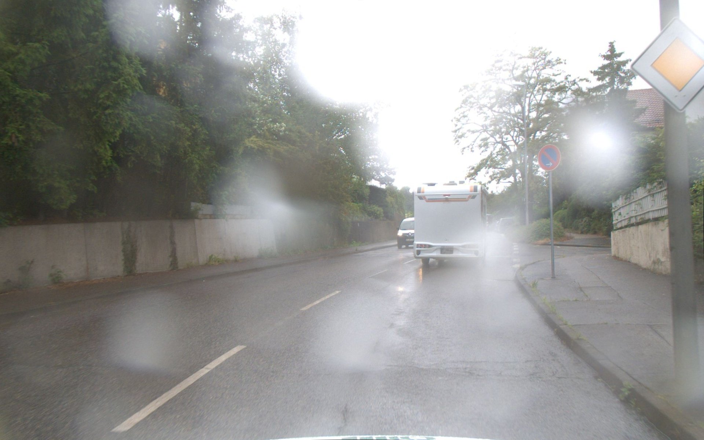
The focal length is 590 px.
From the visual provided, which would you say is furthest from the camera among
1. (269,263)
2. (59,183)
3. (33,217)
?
(269,263)

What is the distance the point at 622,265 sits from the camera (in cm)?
1611

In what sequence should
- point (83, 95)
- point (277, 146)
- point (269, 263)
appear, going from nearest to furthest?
point (83, 95), point (269, 263), point (277, 146)

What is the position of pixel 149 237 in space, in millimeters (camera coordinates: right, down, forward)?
(-5801, 566, 16488)

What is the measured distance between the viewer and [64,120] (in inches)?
491

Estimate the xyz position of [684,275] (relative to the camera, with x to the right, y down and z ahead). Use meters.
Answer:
(6.77, 1.18, 12.28)

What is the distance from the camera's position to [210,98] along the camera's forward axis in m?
19.6

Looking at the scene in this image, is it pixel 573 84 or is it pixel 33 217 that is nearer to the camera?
pixel 573 84

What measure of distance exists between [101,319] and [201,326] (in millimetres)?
1807

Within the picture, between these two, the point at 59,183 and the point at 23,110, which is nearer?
the point at 23,110

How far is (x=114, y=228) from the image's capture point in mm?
15058

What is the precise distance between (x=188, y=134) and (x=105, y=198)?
294 centimetres

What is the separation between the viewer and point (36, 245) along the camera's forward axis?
40.5 feet

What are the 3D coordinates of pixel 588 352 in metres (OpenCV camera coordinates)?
(2.61, 1.47, 6.69)

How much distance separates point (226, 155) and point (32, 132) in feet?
24.5

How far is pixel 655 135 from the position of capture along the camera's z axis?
1463 centimetres

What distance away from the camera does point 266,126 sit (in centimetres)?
2655

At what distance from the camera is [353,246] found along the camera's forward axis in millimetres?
34177

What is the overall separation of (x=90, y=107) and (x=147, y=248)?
603cm

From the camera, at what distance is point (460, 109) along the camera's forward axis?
51.5 metres

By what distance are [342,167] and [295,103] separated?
430cm

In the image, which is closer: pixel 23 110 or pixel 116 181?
pixel 23 110

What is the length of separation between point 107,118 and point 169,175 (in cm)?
609
